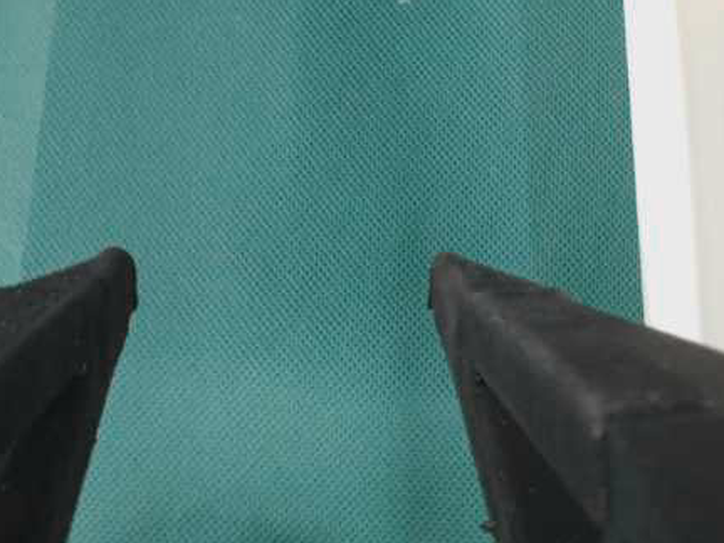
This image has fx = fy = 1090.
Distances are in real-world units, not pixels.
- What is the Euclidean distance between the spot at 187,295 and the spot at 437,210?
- 6.0 centimeters.
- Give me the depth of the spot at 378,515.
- 24.1 centimeters.
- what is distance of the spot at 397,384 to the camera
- 24.5 centimeters.
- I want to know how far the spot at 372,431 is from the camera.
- 24.3 centimeters.
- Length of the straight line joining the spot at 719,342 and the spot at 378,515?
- 8.6 centimeters.
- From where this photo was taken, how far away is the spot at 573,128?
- 25.6 centimeters.
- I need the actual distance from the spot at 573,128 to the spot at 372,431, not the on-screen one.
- 8.4 centimeters.
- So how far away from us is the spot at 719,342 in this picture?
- 25.2 centimeters.
